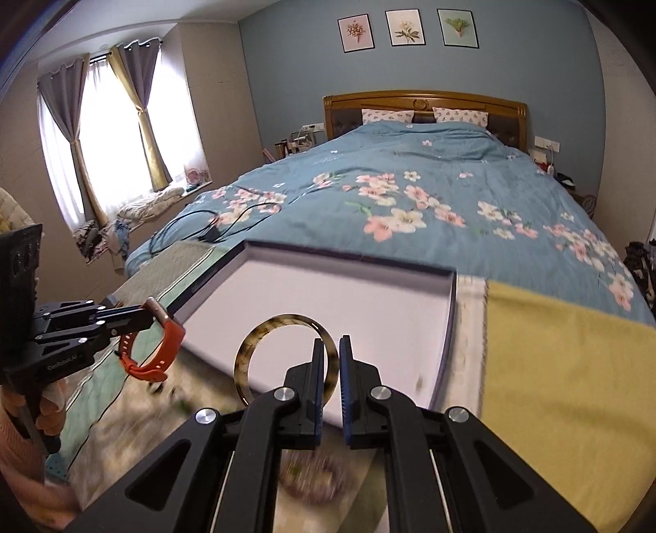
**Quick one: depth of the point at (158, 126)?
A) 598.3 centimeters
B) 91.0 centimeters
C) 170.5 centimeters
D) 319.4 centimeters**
C)

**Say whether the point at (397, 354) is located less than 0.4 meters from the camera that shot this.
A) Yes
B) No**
A)

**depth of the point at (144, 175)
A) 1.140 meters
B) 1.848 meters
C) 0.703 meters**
B)

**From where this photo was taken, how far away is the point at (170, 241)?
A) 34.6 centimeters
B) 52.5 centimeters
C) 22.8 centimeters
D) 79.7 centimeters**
D)

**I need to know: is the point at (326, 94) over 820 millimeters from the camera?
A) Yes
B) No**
A)

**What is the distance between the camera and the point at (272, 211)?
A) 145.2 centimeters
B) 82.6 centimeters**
B)

